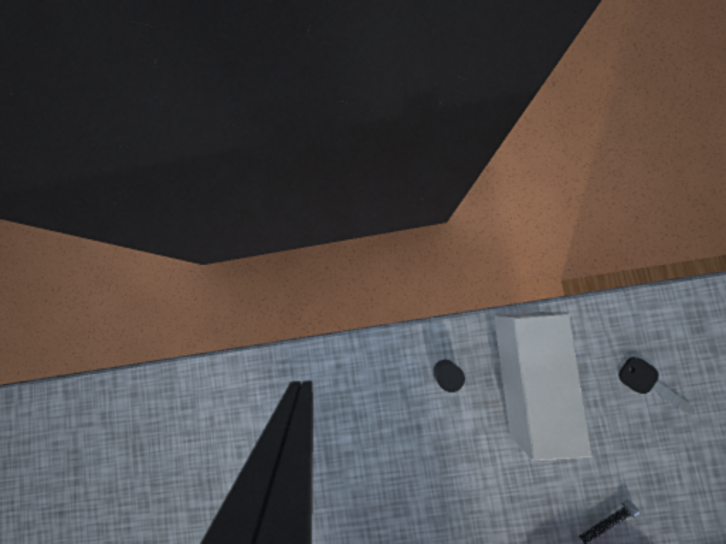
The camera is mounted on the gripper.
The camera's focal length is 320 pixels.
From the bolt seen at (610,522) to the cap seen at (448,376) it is 143 millimeters.
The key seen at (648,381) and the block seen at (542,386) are 94 millimeters apart.
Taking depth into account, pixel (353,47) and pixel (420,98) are 135 millimeters apart.
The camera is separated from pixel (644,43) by 1206 millimeters.
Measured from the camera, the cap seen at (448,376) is 219 millimeters away.
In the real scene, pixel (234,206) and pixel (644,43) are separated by 1589 millimeters, point to point.
